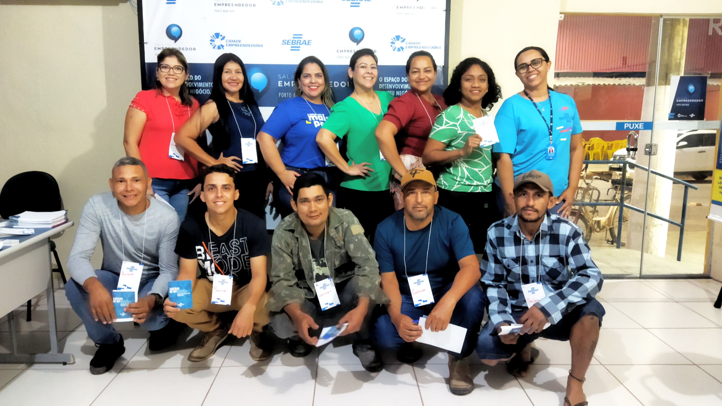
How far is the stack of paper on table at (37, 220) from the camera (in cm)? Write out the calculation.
Opposite edges: (8, 220), (66, 218)
Real size: about 33.1 cm
Size in the image = sqrt((66 - 8)^2 + (220 - 218)^2) = 58 px
Focal length: about 430 px
Distance = focal length * real size / size in the image = 430 * 33.1 / 58 = 245.4 cm
